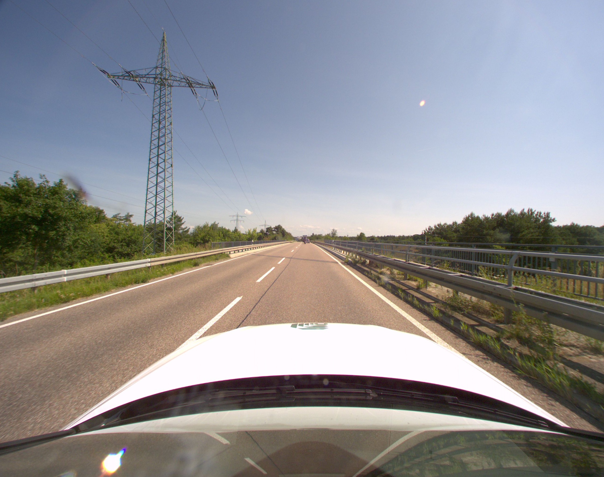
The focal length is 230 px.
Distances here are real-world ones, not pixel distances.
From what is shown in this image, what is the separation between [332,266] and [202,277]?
6.58 m

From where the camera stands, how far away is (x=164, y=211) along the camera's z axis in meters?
33.9

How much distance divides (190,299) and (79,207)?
41.3 ft

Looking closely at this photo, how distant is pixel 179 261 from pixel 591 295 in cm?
1463

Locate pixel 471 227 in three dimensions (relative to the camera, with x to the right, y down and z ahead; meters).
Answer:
(35.58, -2.10, 48.49)

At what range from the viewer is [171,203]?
36.3 metres

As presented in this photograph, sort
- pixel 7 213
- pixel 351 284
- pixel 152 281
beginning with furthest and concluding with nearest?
1. pixel 7 213
2. pixel 152 281
3. pixel 351 284

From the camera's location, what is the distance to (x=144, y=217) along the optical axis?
33.4 m

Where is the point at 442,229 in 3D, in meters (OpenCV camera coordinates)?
(39.90, -2.25, 66.40)

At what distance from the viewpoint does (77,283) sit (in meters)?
7.27

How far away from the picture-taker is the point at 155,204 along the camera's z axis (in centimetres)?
3617

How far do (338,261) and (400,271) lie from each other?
7.69m

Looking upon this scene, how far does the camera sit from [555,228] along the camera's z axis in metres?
49.9

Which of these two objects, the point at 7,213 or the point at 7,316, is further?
the point at 7,213

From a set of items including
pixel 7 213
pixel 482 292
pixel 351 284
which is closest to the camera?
pixel 482 292

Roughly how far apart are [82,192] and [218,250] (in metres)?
8.19

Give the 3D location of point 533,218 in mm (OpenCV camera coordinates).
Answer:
(53578, -4435, 53184)

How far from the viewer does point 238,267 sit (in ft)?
41.0

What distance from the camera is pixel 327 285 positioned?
748 centimetres

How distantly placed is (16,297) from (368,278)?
9.89 m

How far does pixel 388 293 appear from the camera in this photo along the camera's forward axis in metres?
6.38

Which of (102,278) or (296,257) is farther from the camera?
(296,257)

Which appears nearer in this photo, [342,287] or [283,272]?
[342,287]
